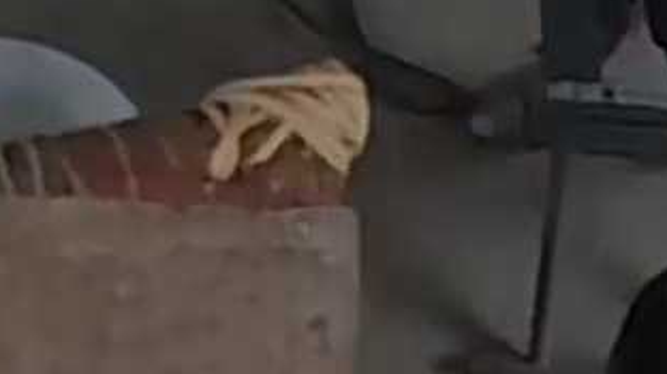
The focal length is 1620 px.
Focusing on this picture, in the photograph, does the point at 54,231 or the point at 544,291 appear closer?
the point at 54,231

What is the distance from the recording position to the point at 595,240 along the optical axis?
1332 millimetres

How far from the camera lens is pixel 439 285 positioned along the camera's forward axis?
1284mm

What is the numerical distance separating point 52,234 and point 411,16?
0.882 m

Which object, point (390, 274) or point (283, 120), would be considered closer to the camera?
point (283, 120)

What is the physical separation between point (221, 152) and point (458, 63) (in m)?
0.824

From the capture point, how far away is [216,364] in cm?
64.1

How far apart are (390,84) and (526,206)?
0.538 ft

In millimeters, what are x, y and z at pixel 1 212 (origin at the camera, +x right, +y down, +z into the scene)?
(-131, 10, 654)

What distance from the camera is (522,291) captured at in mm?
1288

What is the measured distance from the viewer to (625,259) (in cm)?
132.6

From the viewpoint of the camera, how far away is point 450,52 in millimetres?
1494

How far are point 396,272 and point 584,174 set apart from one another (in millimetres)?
192

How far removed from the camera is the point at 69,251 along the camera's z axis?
667 millimetres

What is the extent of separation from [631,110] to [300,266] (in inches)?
16.60

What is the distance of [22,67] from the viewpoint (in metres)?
1.108

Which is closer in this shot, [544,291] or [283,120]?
[283,120]

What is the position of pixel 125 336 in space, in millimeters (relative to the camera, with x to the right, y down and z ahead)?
(-82, 59, 652)

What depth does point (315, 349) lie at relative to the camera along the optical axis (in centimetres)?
64.3

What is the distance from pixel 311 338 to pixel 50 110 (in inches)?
20.79

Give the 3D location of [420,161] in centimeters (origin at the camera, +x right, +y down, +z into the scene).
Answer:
(7.3, -2.1, 135.8)
